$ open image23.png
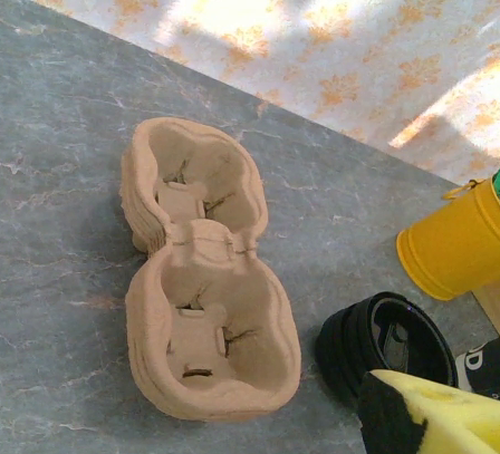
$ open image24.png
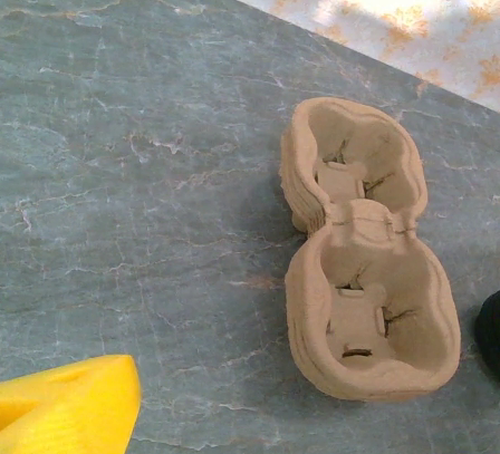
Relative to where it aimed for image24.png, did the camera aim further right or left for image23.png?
right
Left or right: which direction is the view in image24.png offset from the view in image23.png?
left
